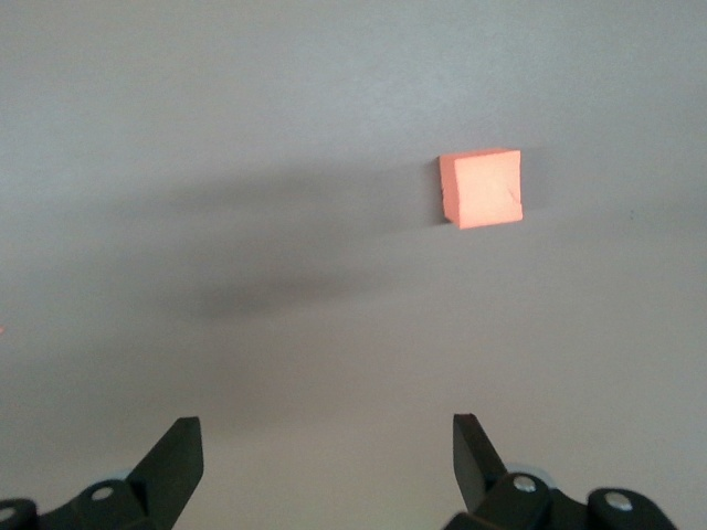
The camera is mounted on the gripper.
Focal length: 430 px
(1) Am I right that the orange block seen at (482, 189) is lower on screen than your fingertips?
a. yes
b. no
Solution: b.
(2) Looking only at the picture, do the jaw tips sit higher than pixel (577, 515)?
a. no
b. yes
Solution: b.
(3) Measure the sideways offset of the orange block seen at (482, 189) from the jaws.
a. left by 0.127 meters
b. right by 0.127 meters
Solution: b.
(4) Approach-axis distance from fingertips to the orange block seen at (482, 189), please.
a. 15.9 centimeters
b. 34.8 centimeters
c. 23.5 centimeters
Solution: c.
